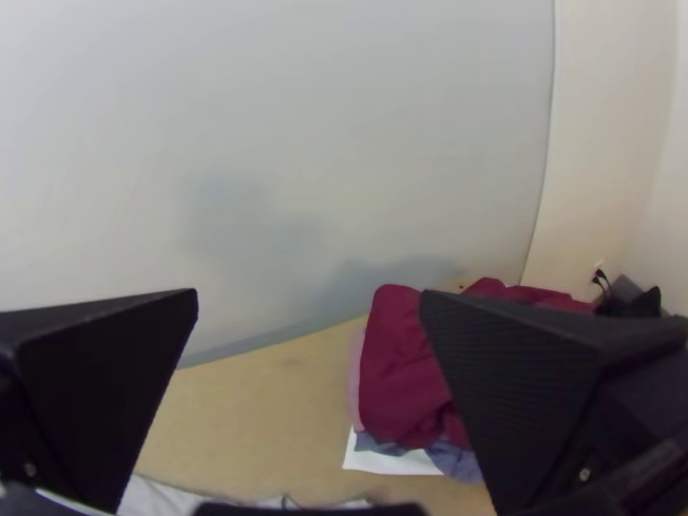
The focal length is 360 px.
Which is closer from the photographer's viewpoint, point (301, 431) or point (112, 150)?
point (112, 150)

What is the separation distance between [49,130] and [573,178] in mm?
987

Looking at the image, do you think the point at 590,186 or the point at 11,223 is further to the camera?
the point at 590,186

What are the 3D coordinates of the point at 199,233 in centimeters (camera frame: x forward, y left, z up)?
(43.8, 18.4, 2.8)

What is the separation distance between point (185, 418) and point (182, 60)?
44.5cm

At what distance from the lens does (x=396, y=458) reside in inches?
13.85

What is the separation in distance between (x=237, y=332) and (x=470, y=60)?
55.3 cm

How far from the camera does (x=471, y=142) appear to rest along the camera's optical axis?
1.770ft

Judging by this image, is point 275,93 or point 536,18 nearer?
point 275,93

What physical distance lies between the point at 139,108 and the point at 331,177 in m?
0.259

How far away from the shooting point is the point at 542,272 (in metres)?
0.907

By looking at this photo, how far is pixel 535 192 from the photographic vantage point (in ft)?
2.266

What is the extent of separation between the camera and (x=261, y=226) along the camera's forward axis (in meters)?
0.470

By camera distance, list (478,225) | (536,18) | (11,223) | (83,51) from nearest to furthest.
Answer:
(83,51)
(11,223)
(536,18)
(478,225)

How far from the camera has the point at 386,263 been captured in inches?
23.89

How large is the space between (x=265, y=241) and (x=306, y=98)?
198 millimetres

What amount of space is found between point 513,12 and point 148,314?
621mm

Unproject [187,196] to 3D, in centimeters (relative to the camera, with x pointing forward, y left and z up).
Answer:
(40.3, 18.8, 7.1)

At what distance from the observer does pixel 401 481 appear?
0.349 m

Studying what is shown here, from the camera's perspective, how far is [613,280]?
1376 millimetres

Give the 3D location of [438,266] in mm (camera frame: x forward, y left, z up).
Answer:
(670, -178, -19)

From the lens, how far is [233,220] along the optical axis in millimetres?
448

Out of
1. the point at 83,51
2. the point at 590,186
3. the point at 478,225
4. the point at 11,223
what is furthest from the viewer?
the point at 590,186
